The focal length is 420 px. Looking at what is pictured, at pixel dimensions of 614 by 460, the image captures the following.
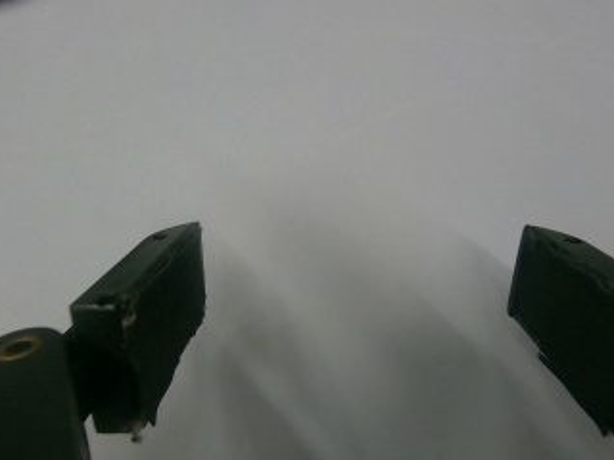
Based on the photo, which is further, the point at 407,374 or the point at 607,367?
the point at 407,374

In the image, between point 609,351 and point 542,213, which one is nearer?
point 609,351

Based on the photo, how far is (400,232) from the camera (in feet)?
0.461

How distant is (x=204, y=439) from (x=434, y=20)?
0.215 metres

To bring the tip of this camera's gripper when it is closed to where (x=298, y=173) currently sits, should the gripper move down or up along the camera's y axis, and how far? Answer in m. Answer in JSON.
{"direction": "up", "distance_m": 0.027}

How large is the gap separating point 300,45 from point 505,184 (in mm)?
114

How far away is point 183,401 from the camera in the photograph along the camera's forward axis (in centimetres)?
11.1

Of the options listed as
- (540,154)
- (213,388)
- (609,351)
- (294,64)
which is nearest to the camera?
(609,351)

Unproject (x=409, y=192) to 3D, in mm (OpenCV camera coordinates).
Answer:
(37, -14, 150)

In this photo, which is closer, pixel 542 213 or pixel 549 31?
pixel 542 213

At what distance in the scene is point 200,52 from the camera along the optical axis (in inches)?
7.60

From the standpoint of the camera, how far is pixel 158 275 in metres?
0.074

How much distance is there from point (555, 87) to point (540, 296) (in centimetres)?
14.4

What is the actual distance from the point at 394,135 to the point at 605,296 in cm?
11.1

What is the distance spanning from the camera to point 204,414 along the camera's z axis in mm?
109

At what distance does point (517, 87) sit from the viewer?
186mm

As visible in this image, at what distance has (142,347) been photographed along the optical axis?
0.069m

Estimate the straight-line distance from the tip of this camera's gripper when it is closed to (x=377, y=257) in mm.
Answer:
26

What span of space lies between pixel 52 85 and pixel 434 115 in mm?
162

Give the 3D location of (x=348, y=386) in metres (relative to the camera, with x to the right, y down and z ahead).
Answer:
(0.011, 0.043, 0.113)

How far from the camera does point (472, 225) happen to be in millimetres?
143

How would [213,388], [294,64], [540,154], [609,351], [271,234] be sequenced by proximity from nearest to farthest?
[609,351], [213,388], [271,234], [540,154], [294,64]

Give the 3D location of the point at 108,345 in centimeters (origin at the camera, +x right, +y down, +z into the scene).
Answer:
(-3.1, 1.8, 6.5)

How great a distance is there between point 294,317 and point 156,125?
97 millimetres

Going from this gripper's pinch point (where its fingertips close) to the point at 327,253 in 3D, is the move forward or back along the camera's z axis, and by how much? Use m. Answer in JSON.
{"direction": "forward", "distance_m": 0.024}

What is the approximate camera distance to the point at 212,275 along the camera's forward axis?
13.1 cm

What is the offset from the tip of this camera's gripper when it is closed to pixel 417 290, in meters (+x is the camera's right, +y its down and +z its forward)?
(0.023, 0.012, 0.017)
